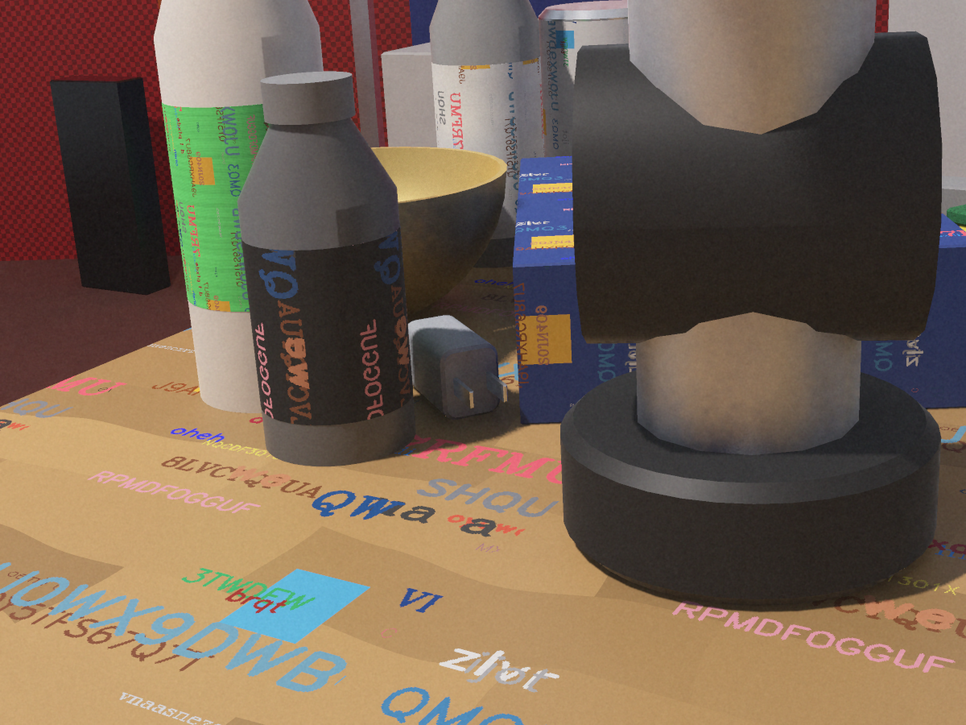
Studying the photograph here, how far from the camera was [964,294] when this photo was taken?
468 mm

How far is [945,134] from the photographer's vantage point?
7.198 feet

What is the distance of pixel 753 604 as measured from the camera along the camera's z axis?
35.8 cm

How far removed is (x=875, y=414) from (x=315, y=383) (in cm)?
18.0

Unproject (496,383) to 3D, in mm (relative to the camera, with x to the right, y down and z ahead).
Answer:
(5, 7, 487)

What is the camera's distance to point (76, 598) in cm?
38.4

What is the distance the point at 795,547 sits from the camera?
1.144 feet

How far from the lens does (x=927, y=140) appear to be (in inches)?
12.89

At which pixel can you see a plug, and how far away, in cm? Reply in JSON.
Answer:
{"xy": [455, 367], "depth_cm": 49.1}

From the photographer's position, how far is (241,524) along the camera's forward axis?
42.4cm

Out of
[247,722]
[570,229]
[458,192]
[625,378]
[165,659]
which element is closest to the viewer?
[247,722]

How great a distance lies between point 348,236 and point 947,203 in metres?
0.345

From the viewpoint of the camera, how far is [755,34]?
12.77 inches

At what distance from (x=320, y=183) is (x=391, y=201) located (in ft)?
0.089

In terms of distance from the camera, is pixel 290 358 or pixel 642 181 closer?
pixel 642 181

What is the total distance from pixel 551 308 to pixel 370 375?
68 mm

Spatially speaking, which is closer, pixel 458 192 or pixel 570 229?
pixel 570 229

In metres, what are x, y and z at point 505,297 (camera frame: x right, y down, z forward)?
(0.010, -0.031, 0.646)
